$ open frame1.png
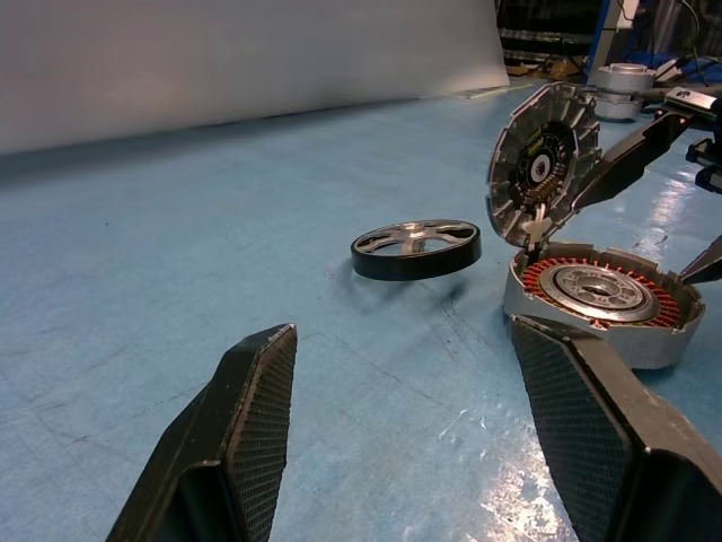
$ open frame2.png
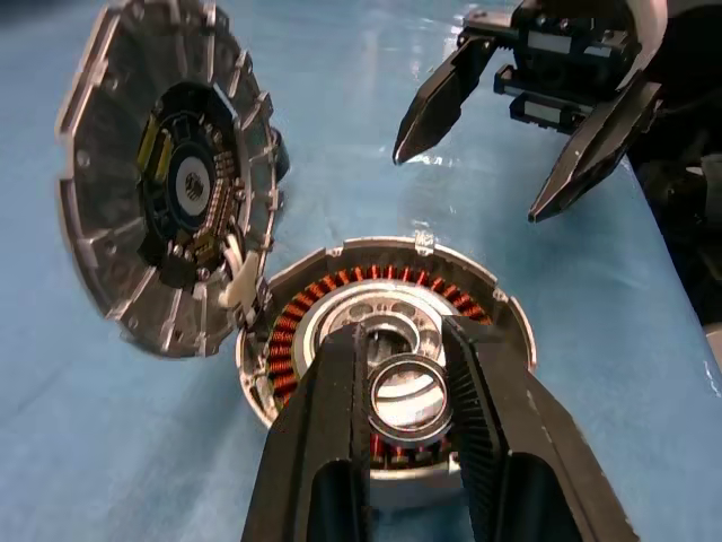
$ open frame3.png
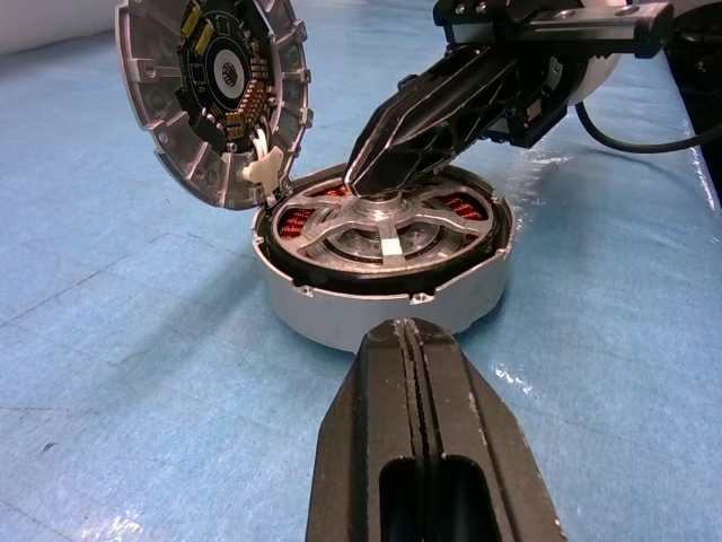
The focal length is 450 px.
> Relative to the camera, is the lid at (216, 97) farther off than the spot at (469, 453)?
Yes
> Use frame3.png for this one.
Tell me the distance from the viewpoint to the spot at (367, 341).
About 87 mm
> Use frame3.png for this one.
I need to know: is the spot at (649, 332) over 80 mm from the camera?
Yes
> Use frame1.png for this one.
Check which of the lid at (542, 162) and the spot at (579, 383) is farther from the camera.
The lid at (542, 162)
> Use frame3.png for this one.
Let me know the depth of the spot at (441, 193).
About 167 mm
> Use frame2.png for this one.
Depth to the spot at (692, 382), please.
About 170 mm
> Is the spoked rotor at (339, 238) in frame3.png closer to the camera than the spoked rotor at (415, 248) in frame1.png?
Yes
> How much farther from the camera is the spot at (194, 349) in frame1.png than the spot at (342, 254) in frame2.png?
49 mm
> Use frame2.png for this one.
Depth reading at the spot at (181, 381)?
About 167 mm
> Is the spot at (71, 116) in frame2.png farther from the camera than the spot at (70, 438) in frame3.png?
No
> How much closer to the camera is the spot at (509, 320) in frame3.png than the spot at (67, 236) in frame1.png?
150 mm
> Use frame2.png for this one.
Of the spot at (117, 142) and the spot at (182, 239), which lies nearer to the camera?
The spot at (117, 142)
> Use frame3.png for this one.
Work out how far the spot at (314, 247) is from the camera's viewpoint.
About 147 mm
